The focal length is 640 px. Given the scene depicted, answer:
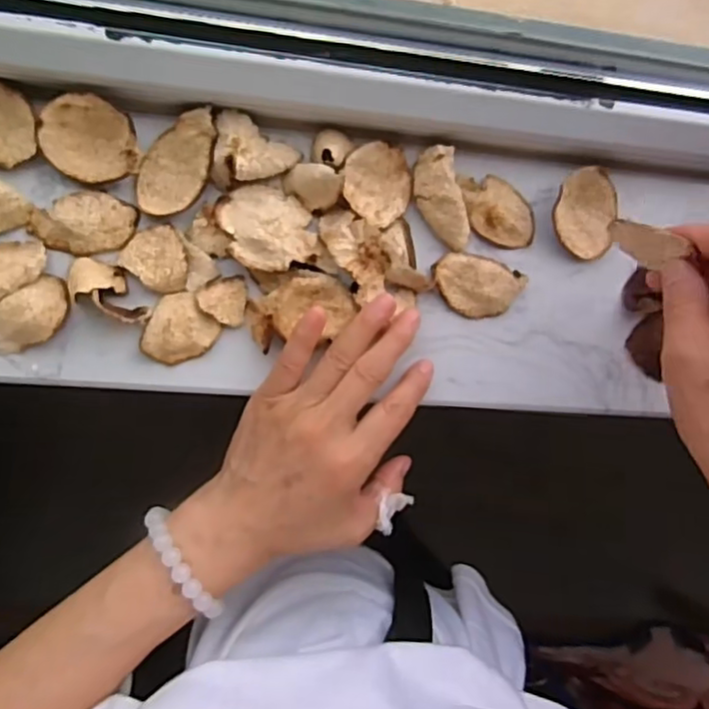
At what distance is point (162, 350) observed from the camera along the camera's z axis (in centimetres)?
35.1

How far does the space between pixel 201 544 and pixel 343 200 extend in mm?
204

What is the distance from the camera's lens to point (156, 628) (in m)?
0.336

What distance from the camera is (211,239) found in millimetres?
353

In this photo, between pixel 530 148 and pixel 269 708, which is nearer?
pixel 269 708

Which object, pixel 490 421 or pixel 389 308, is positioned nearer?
pixel 389 308

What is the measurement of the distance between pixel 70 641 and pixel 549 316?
0.321 metres

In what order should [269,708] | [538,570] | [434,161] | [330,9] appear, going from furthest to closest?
1. [538,570]
2. [434,161]
3. [330,9]
4. [269,708]

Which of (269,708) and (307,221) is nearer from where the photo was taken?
(269,708)

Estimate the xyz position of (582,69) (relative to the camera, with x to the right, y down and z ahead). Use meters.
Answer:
(0.126, -0.157, 0.352)

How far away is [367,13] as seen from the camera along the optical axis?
33.1cm

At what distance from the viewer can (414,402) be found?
0.353 m

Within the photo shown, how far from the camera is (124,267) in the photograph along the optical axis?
346 millimetres

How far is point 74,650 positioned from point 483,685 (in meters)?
0.216

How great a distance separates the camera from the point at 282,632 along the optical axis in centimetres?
38.9

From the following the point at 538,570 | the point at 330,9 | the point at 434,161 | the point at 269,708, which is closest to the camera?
the point at 269,708

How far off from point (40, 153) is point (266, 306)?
14.1 cm

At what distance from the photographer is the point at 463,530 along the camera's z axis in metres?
1.080

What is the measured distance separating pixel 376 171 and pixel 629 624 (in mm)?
887

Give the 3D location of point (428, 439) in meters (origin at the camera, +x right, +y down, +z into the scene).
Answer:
(0.127, 0.146, 1.095)

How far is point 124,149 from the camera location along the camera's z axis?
33.9 centimetres

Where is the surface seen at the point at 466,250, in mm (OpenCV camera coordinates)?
(67, -62, 380)

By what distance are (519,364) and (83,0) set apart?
0.305 m
